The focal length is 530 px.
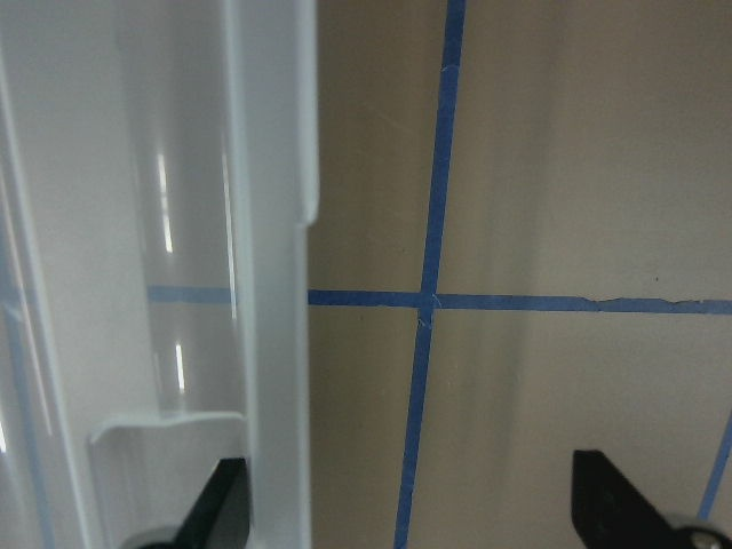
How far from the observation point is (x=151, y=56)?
27.1cm

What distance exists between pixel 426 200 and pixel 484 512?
0.240 metres

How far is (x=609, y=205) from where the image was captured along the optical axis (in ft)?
1.057

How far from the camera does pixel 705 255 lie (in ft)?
1.115

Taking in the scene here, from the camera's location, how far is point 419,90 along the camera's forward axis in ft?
0.950

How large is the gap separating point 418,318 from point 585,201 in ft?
0.404

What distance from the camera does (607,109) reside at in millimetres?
302

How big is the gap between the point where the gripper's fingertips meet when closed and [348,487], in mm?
233

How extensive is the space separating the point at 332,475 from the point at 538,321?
175mm

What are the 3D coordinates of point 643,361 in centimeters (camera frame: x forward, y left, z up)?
(36.2, -18.8, -5.8)

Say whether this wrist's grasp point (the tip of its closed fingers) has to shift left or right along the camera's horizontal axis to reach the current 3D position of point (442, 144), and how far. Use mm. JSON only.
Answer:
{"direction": "right", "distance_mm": 30}

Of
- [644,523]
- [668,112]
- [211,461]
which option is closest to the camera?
[644,523]

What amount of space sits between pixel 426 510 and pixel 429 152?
0.256m

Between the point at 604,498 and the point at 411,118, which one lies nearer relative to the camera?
the point at 604,498

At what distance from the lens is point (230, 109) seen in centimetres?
28.3

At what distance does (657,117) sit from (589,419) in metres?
0.204

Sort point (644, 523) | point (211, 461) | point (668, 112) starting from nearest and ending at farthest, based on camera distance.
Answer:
1. point (644, 523)
2. point (668, 112)
3. point (211, 461)

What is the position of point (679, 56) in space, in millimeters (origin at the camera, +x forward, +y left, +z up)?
(297, -175, 123)

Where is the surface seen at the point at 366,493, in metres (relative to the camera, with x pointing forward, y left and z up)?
(0.377, 0.001, -0.154)

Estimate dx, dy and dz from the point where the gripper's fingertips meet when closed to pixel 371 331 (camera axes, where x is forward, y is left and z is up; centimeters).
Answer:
(17.4, 1.0, 2.3)

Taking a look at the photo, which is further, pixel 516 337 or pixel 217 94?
pixel 516 337

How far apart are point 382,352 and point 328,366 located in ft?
0.116

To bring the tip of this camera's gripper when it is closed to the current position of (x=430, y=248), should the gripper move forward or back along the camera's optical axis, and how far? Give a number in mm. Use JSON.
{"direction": "forward", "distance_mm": 160}

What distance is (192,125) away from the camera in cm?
28.4

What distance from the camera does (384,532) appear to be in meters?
0.390

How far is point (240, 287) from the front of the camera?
31.6cm
